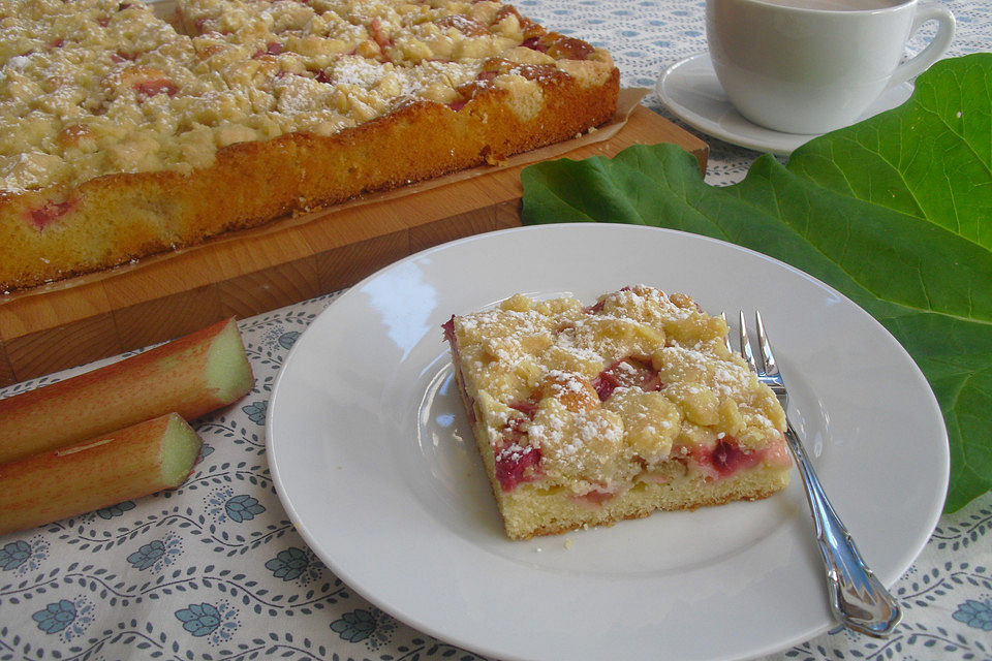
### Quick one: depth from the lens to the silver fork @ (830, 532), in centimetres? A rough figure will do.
About 34 cm.

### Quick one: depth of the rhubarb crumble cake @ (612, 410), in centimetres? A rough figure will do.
About 36 cm.

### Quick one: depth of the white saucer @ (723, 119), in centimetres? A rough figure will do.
About 60 cm.

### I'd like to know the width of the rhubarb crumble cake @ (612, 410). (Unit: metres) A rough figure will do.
Somewhere near 0.08 m.

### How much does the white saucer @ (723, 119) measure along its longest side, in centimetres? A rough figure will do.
Around 13 cm long.

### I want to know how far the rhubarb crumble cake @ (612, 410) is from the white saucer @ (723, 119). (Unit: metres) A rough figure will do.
Straight line: 0.29 m.

